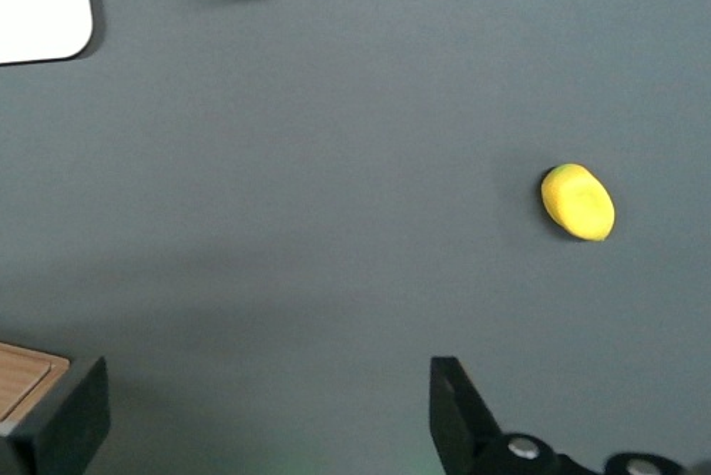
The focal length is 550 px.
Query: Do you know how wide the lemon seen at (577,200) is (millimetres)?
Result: Around 55 millimetres.
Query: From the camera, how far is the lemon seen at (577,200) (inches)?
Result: Around 20.7 inches.
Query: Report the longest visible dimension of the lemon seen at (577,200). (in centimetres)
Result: Around 8.1 centimetres.
